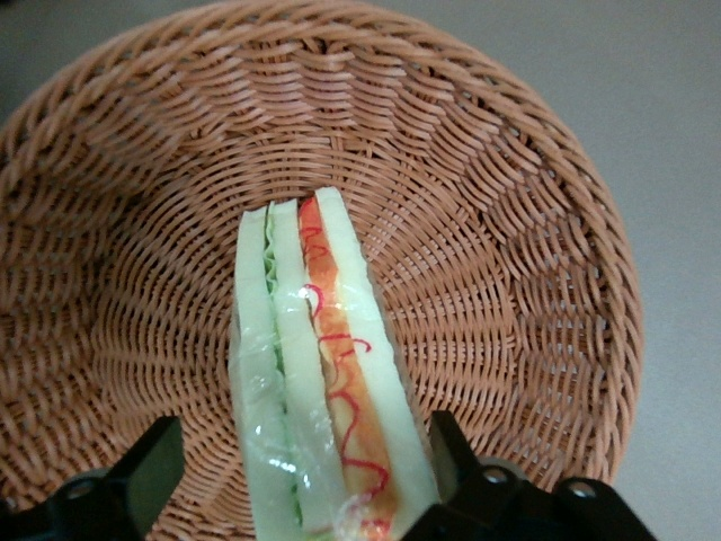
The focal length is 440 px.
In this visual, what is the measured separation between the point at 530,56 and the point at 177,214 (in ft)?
0.634

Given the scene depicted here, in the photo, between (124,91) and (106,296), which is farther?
(106,296)

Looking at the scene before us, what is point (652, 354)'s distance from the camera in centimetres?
24.0

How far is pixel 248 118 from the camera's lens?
0.200 m

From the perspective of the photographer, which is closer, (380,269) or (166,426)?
(166,426)

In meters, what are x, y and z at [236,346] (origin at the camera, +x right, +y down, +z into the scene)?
(-0.043, 0.024, 0.148)

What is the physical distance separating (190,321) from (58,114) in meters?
0.102

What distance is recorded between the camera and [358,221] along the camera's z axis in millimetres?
215

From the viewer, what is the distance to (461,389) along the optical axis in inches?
8.95

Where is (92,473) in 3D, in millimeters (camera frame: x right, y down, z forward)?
(-67, 49, 107)

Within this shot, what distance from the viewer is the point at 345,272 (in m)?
0.165

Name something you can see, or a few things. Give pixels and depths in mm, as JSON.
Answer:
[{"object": "sandwich", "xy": [327, 361], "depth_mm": 139}, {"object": "wedge", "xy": [302, 458], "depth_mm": 124}]

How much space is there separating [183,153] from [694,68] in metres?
0.260

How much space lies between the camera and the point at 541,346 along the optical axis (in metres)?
0.217

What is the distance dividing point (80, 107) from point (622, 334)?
0.760 feet

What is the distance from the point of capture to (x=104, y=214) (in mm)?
205

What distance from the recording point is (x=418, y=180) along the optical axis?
0.213 metres

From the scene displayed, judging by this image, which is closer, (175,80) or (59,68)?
(175,80)
